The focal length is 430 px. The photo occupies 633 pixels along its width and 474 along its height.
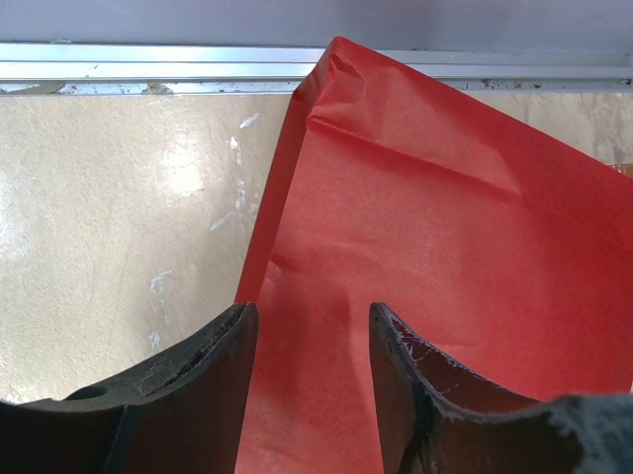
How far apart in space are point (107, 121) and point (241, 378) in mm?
187

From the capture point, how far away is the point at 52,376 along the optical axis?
0.24m

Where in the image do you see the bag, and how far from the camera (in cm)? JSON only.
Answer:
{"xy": [461, 248], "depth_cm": 20.7}

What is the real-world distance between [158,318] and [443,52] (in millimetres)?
279

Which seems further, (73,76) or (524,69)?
(524,69)

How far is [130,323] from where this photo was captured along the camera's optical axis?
0.25m

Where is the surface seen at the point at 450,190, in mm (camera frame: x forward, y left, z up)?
(205, -65, 23)

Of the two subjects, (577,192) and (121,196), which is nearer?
(577,192)

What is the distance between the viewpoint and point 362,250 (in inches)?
7.68

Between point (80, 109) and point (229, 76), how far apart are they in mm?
92

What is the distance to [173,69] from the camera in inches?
10.78

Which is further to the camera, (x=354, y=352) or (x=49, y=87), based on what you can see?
(x=49, y=87)

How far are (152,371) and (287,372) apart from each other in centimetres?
11.0

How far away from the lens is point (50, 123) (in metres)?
0.24

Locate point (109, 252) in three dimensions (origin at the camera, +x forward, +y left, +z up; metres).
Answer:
(0.246, 0.118, -0.009)

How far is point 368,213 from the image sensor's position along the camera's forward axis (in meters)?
0.20

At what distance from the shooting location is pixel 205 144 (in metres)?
0.26

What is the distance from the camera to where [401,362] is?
89 millimetres
